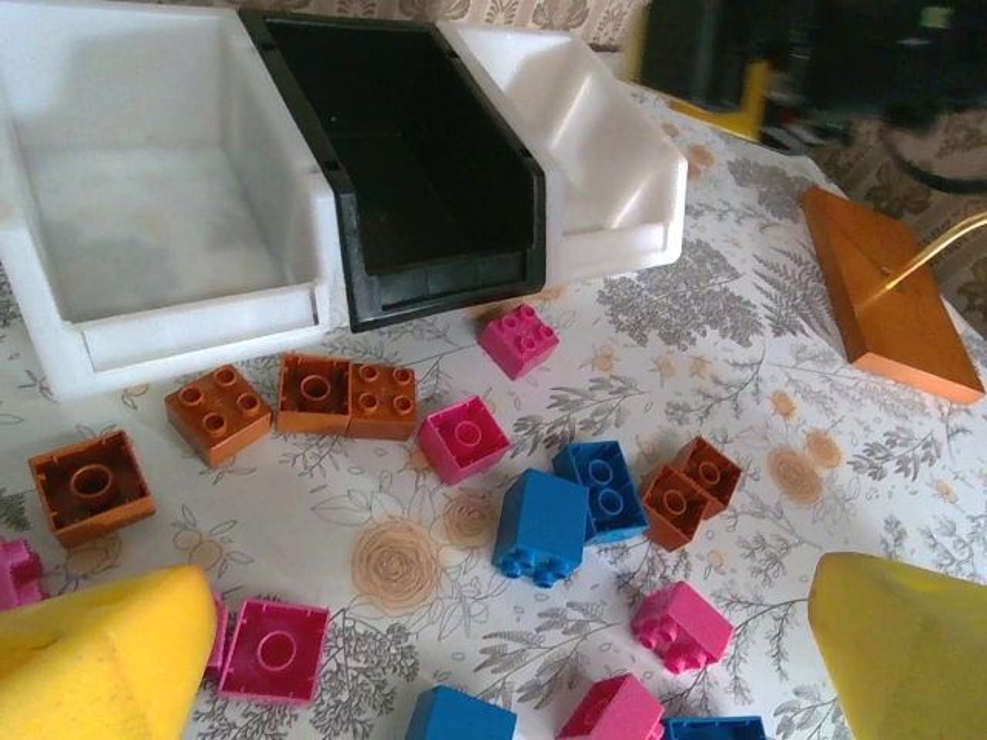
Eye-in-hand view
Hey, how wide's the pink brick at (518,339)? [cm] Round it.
4 cm

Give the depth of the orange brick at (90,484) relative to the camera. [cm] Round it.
23 cm

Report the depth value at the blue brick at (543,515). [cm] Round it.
27 cm

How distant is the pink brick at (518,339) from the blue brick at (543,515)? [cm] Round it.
11 cm

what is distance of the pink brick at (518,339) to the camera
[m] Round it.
0.33 m

